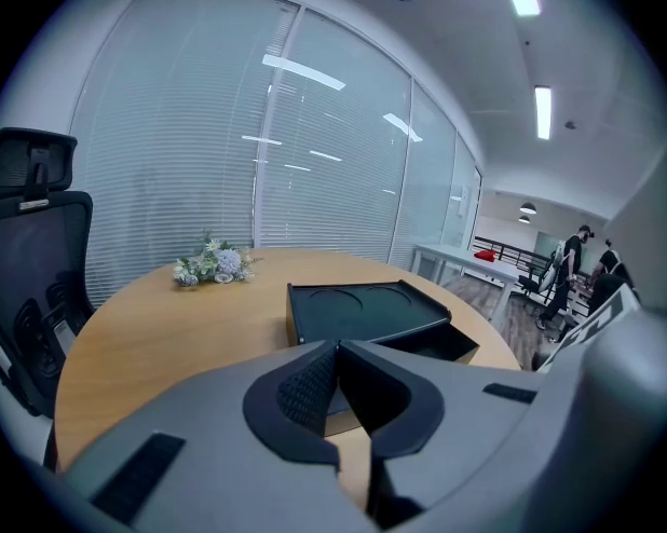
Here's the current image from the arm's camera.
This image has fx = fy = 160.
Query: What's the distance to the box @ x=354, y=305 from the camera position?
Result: 23 centimeters
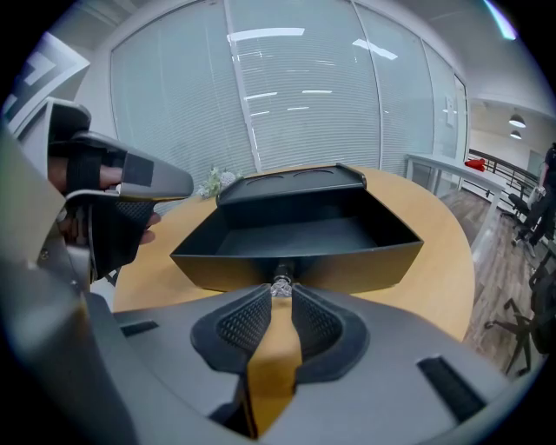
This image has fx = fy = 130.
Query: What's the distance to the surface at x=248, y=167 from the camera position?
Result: 85 centimeters
